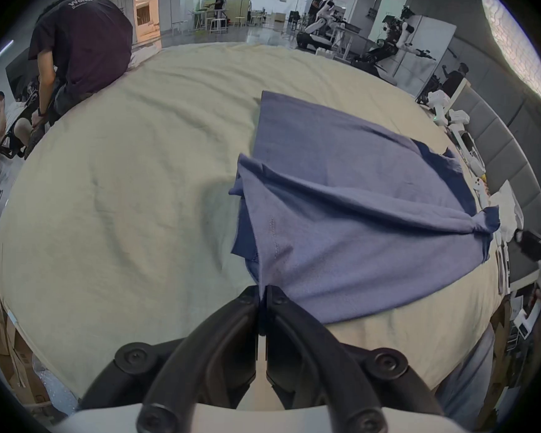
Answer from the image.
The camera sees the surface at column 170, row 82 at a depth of 28.6cm.
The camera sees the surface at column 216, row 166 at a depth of 19.2cm.
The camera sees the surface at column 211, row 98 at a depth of 25.7cm.
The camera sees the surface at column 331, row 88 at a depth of 35.8cm.
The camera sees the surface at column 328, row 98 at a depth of 32.2cm.
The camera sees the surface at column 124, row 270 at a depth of 12.7cm.
